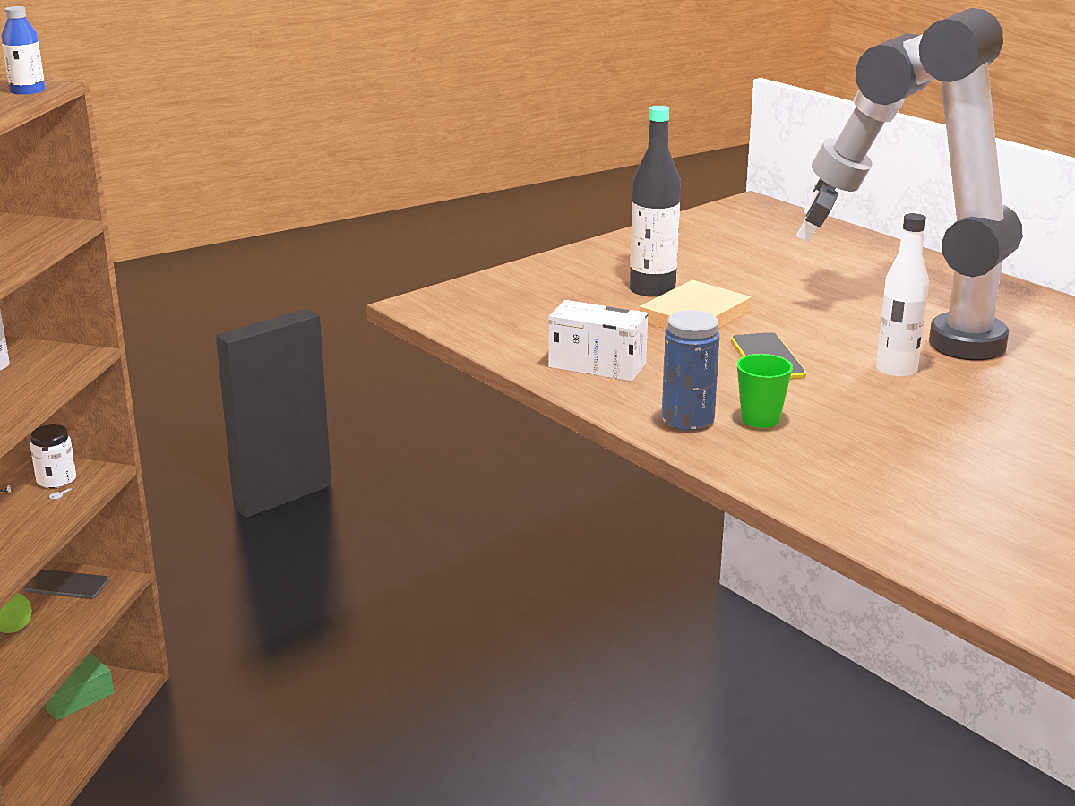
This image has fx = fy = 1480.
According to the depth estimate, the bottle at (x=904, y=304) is 2.08 meters from the camera.
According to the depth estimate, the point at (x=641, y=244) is 2.36 meters from the camera.
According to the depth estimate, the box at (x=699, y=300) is 2.31 meters from the camera.
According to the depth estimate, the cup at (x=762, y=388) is 1.94 meters from the camera.
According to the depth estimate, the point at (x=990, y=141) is 2.07 meters from the camera.
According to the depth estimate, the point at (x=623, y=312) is 2.12 meters from the camera.
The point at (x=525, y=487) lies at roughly 3.68 meters from the camera.
